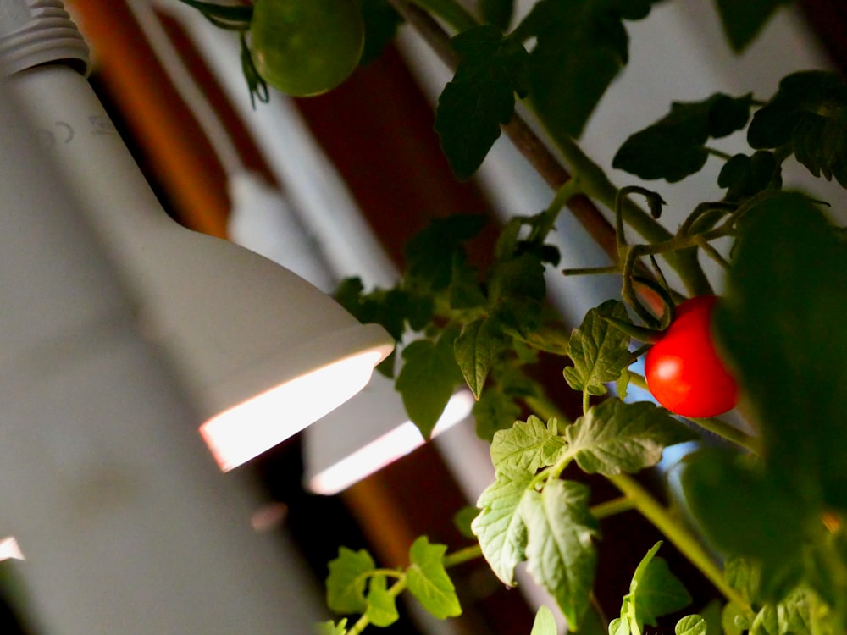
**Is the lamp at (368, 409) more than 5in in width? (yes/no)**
No

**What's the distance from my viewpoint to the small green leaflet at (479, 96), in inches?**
About 12.9in

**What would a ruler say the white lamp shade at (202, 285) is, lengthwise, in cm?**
About 11.7cm

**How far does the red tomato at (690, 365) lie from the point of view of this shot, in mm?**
About 297mm

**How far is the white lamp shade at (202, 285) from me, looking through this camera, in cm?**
About 29.8cm

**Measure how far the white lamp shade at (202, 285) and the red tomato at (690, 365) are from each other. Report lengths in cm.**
About 12.5cm

